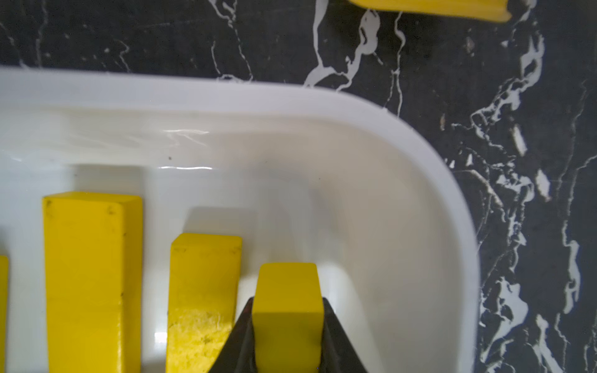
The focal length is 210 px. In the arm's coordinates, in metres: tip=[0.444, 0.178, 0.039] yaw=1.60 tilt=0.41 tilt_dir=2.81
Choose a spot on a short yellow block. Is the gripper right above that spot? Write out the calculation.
Short yellow block: at (288, 281)
Spot straight below the gripper: (290, 308)
Error right in the picture ≈ -0.003 m
Error up in the picture ≈ 0.016 m
Picture right, in the arm's axes = (cos(yaw), sin(yaw)) = (cos(1.60), sin(1.60)) = (-0.029, 1.000)
Picture up, in the arm's axes = (-sin(yaw), cos(yaw)) = (-1.000, -0.029)
Move = error right × picture right + error up × picture up = -0.003 × (-0.029, 1.000) + 0.016 × (-1.000, -0.029) = (-0.016, -0.003) m
Target = tip + move = (0.444, 0.178) + (-0.016, -0.003) = (0.428, 0.175) m
Length of the move = √((-0.016)² + (-0.003)²) = 0.016 m
Lined up (within 0.02 m)? 0.016 < 0.02, so yes
